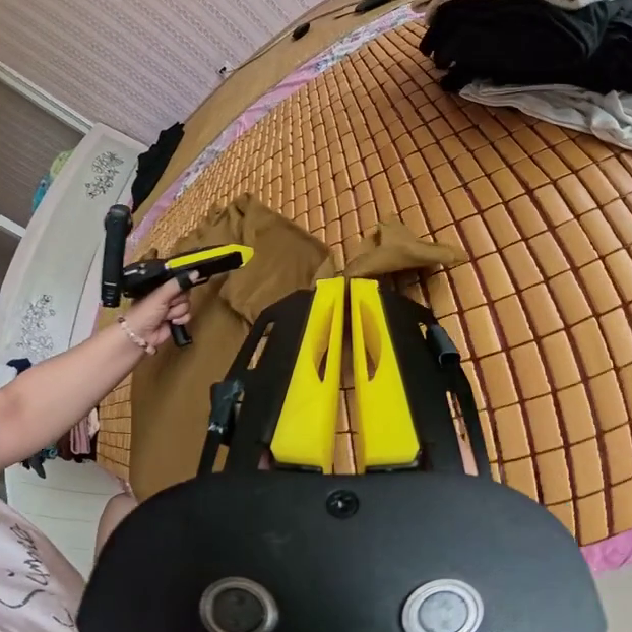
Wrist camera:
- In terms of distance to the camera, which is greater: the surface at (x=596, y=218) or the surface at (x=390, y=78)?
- the surface at (x=390, y=78)
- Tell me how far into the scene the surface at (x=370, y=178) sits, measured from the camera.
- 30.4 cm
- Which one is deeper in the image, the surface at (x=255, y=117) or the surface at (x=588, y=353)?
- the surface at (x=255, y=117)
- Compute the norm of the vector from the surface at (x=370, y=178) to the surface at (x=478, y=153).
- 12.8 cm
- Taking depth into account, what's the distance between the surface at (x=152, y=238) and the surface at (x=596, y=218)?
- 102.7 cm
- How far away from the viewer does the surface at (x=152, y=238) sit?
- 82.4 cm
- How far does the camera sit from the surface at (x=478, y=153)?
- 22.0 cm
